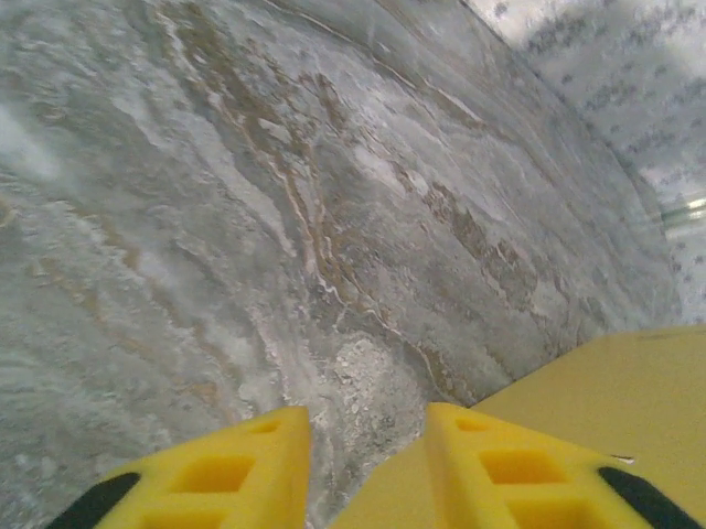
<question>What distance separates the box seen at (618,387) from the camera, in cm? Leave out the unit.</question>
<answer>20.7</answer>
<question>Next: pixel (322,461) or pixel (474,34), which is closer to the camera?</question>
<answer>pixel (322,461)</answer>
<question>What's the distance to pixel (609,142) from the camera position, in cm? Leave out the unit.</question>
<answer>51.9</answer>
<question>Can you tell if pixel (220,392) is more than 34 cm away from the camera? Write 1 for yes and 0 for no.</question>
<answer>0</answer>
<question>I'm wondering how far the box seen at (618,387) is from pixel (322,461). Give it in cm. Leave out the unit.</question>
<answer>14.6</answer>
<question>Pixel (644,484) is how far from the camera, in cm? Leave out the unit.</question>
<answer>5.9</answer>
